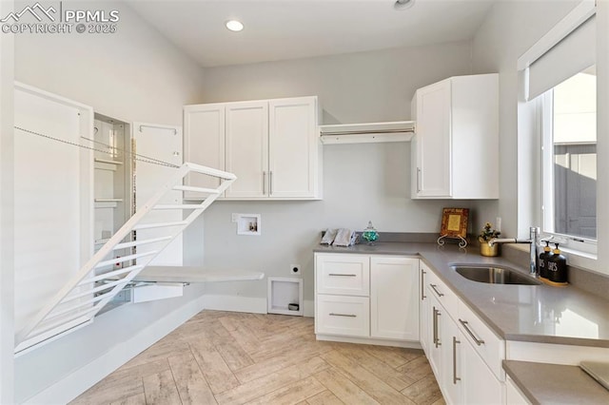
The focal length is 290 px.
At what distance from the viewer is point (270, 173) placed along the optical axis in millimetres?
3012

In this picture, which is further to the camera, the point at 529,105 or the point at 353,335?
the point at 353,335

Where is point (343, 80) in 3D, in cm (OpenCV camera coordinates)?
(44, -137, 321)

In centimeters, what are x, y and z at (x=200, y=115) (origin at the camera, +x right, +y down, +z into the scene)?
(-116, -97, 317)

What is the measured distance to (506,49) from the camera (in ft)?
7.15

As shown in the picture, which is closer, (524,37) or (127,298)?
(524,37)

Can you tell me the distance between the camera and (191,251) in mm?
3342

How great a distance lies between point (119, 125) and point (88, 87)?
348mm

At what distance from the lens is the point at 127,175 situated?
7.72 ft

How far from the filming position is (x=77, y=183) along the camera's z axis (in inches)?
74.1

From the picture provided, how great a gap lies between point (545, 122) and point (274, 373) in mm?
2671

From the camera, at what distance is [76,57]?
197cm

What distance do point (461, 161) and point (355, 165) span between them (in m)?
1.10

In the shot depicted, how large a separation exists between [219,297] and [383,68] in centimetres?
329

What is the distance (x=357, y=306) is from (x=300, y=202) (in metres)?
1.30

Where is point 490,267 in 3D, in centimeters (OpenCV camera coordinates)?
(131, 46, 202)

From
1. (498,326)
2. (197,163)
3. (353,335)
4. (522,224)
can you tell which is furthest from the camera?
(197,163)

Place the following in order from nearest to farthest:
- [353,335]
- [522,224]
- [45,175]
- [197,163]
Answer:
[45,175] < [522,224] < [353,335] < [197,163]

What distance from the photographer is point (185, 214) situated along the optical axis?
3.12m

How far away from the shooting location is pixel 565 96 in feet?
5.80

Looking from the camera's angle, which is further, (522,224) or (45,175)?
(522,224)

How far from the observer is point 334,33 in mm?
2805

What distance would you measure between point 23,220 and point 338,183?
2565 millimetres
